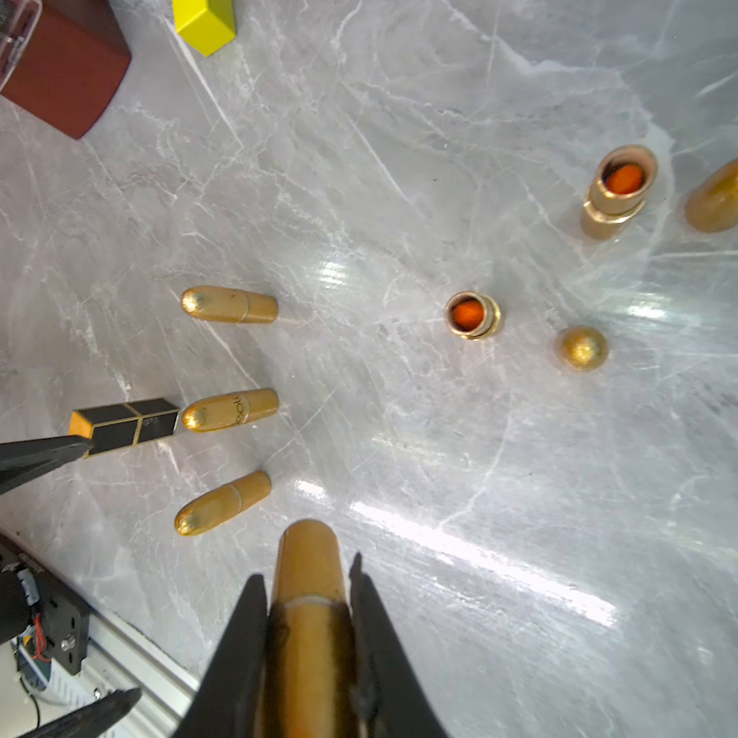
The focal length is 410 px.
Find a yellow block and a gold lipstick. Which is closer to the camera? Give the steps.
Yellow block: at (204, 23), depth ≈ 27.3 cm
Gold lipstick: at (307, 646), depth ≈ 7.5 cm
Depths: 7.5 < 27.3
Answer: gold lipstick
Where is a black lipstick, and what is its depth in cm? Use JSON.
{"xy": [128, 422], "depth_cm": 28.5}
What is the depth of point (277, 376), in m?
0.279
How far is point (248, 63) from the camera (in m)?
0.284
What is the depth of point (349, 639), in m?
0.080
